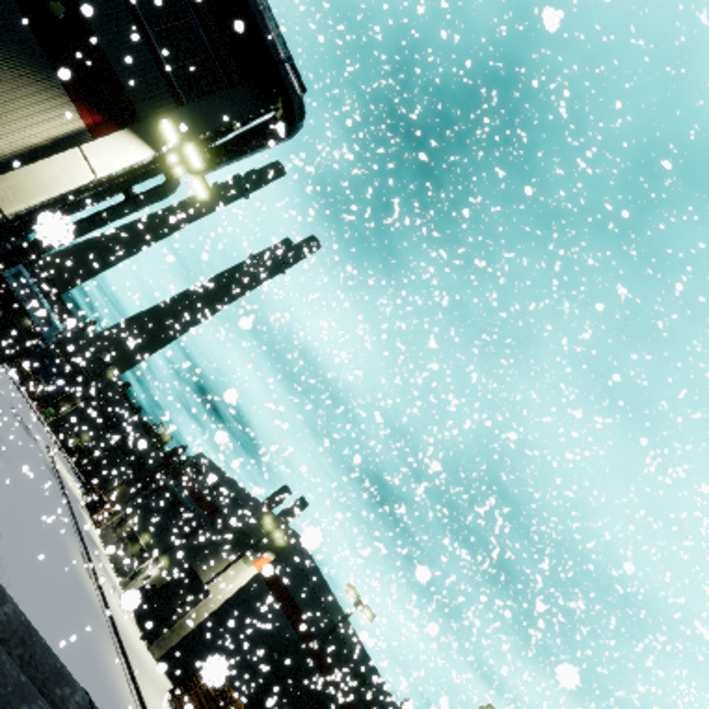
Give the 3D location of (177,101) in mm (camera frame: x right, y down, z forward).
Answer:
(-5462, -7966, 17975)

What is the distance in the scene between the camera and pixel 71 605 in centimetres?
2782

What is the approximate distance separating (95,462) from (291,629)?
154 ft

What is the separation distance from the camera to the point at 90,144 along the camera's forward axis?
55.2ft

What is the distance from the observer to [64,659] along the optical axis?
21.3m

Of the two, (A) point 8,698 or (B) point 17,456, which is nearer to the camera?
(A) point 8,698

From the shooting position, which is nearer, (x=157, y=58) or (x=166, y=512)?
(x=157, y=58)

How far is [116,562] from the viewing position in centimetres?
5272

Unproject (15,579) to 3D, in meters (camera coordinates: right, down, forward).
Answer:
(-10.98, 7.07, 21.64)

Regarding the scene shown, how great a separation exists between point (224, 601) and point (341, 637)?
409 inches

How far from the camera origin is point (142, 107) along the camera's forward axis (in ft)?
57.5

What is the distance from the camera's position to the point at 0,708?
3.55 meters

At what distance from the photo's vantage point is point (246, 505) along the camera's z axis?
167 feet

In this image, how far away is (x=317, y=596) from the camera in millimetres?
45876

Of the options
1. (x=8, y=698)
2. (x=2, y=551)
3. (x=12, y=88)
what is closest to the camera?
(x=8, y=698)

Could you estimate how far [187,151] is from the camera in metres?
16.9

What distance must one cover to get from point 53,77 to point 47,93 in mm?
502

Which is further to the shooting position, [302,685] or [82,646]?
[302,685]

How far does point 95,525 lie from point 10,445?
75.0ft

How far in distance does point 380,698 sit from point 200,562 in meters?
16.5

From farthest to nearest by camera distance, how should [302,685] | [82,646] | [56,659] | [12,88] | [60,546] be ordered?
[302,685]
[60,546]
[82,646]
[12,88]
[56,659]

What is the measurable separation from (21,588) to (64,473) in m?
44.2

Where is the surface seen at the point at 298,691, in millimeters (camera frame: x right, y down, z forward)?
(-3680, 23056, 46092)
